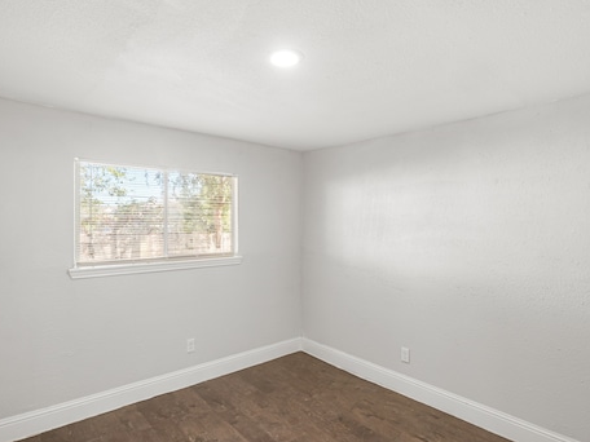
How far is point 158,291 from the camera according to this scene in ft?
9.85

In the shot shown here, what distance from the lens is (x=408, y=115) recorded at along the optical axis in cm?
267

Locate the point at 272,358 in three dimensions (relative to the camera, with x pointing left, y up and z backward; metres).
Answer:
(0.24, -1.45, -3.76)

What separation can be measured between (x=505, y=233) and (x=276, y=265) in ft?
7.14

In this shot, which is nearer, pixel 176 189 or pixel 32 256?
pixel 32 256

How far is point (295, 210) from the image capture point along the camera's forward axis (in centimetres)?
406

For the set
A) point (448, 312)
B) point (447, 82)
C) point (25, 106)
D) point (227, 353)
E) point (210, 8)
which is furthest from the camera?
point (227, 353)

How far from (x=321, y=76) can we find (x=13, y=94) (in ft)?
6.38

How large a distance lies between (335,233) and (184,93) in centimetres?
209

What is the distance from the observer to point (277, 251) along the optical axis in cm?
387

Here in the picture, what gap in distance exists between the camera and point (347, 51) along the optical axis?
167 cm

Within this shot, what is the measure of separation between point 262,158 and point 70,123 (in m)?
1.73

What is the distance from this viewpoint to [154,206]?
3010mm

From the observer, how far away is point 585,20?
1.41m

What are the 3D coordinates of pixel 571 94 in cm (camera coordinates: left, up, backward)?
(-169, 77, -222)

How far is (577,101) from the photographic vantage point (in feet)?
7.36

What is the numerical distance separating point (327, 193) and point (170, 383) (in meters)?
2.33

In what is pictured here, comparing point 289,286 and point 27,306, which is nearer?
point 27,306

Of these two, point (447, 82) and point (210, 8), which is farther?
point (447, 82)

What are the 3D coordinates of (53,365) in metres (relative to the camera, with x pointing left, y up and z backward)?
(1.69, -1.01, -2.49)

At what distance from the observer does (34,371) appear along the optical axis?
7.90 feet

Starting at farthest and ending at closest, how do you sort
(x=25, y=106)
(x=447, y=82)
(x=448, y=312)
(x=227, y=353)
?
1. (x=227, y=353)
2. (x=448, y=312)
3. (x=25, y=106)
4. (x=447, y=82)

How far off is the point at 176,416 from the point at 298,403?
3.07ft
